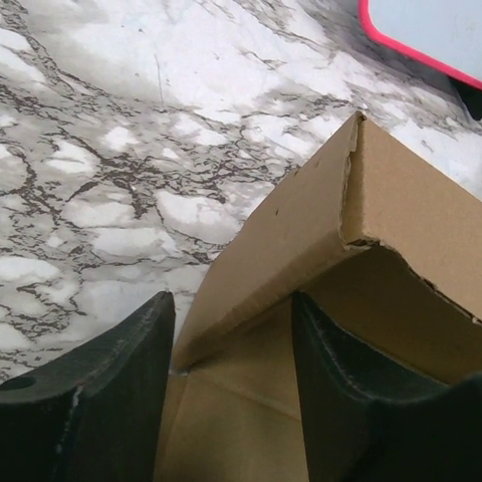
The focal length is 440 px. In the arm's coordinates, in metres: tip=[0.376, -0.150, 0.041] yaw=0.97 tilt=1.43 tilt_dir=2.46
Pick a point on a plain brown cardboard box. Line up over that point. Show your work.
Plain brown cardboard box: pixel (368, 233)
Where the gripper would land: (230, 300)
Gap right in the picture ≈ 0.004 m
Gap up in the picture ≈ -0.006 m (as if seen from straight overhead; perspective puts the point's pixel above the landing spot)
Picture right, in the arm's axes = (cos(yaw), sin(yaw)) = (cos(0.97), sin(0.97)) = (0.565, 0.825)
Picture up, in the arm's axes = (-sin(yaw), cos(yaw)) = (-0.825, 0.565)
Move = gap right × picture right + gap up × picture up = 0.004 × (0.565, 0.825) + (-0.006) × (-0.825, 0.565) = (0.007, 0.000) m
Target = tip + move = (0.376, -0.150) + (0.007, 0.000) = (0.383, -0.150) m
Distance to move = √(0.007² + 0.000²) = 0.007 m
Lined up to begin with (within 0.02 m)? 0.007 < 0.02, so yes
